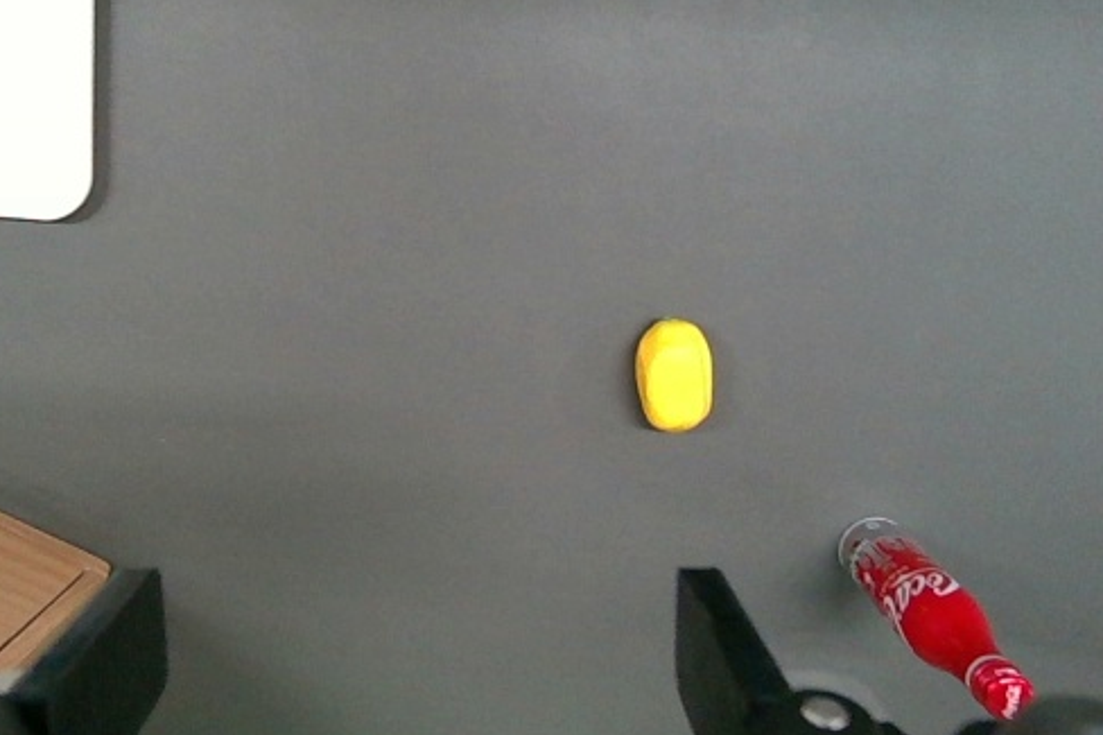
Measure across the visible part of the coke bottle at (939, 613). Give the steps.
Real size ≈ 5.0 cm
Edge pixels: (909, 644), (965, 588)
Apparent size = √((965 - 909)² + (644 - 588)²) = 79 px
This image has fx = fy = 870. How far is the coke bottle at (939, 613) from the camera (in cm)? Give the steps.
Depth = focal length · real size / apparent size = 870 · 5.0 / 79 = 55.1 cm
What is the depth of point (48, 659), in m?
0.112
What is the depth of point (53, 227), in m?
0.635
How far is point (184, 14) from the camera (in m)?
0.609
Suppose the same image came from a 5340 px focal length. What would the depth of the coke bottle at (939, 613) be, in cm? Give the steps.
Depth = focal length · real size / apparent size = 5340 · 5.0 / 79 = 338.0 cm
